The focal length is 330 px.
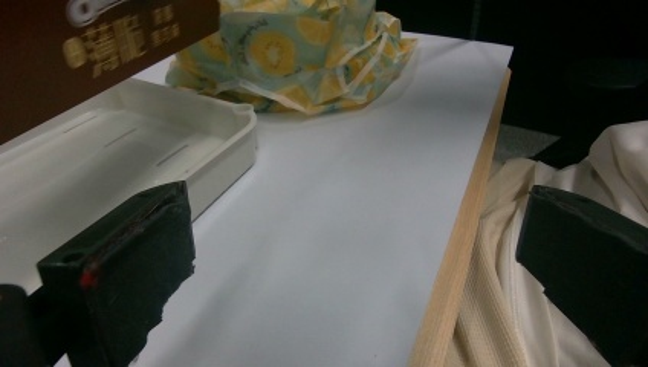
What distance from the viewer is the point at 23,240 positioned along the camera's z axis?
211 mm

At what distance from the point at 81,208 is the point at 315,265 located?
0.172 metres

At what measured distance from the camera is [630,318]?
6.3 cm

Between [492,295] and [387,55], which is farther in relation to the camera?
[387,55]

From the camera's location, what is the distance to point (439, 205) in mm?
238

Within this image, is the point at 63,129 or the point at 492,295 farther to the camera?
the point at 63,129

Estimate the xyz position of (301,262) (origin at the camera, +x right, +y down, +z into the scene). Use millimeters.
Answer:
(-14, 47, 201)

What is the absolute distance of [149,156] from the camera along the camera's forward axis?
277 millimetres

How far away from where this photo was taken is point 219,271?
195 millimetres

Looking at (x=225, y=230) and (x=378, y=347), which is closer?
(x=378, y=347)

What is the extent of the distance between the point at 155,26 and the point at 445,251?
0.221 metres

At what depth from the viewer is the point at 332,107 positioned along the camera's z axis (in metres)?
0.330

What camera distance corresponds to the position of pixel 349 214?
0.231 metres

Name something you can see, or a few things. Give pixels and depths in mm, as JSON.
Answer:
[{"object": "cream ribbed cloth", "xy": [521, 306], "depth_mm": 212}]

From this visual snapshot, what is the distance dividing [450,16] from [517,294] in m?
0.624

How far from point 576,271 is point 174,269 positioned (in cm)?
9.4

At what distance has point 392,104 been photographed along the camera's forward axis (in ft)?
1.159

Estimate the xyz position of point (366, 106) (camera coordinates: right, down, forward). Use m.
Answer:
(0.044, -0.081, 0.348)
